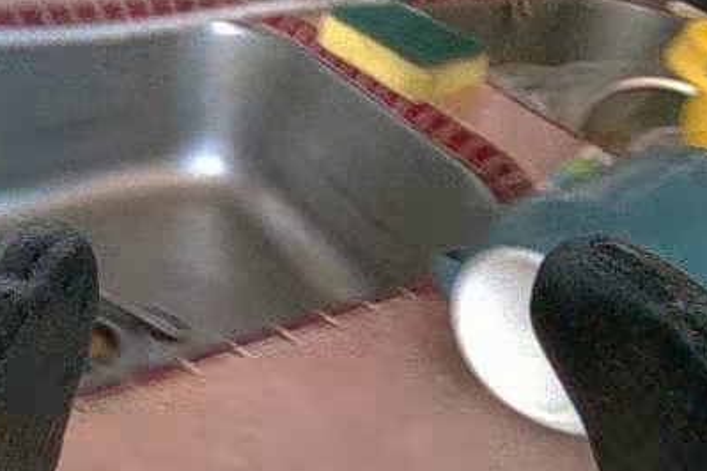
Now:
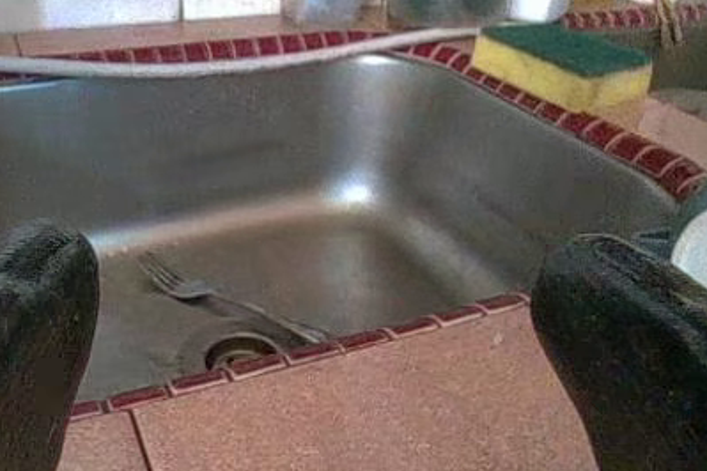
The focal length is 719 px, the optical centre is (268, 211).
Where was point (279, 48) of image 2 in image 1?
[125, 14]
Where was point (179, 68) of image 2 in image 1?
[14, 34]
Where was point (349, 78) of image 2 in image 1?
[200, 50]
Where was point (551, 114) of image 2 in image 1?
[392, 101]
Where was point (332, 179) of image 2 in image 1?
[182, 150]
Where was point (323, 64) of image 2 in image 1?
[172, 36]
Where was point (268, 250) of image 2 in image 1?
[115, 223]
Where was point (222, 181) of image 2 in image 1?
[65, 152]
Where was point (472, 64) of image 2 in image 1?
[321, 42]
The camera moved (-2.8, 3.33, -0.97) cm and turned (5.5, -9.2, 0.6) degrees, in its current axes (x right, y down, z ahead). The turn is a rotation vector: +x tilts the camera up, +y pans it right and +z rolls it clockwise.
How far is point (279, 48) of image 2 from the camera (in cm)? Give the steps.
Match in image 1: (125, 14)
Lens distortion: small
Without the rotation = (125, 14) rotated by (-5.5, 9.2, -0.6) degrees = (242, 90)
Parallax in y = 90 - 48 = 42 px
Pixels from centre = 90 - 211 = -121 px
Depth = (focal length × move down - pixels from centre × move ahead) / parallax = (719 × 3.33 - (-121) × (-0.97)) / 42 = (2394.27 - 117.37) / 42 = 2276.9 / 42 = 54.2 cm
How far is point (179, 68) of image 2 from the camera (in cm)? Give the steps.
Match in image 1: (14, 34)
Lens distortion: small
Without the rotation = (14, 34) rotated by (-5.5, 9.2, -0.6) degrees = (140, 114)
Parallax in y = 114 - 68 = 46 px
Pixels from centre = 114 - 211 = -97 px
Depth = (focal length × move down - pixels from centre × move ahead) / parallax = (719 × 3.33 - (-97) × (-0.97)) / 46 = (2394.27 - 94.09) / 46 = 2300.18 / 46 = 50.0 cm
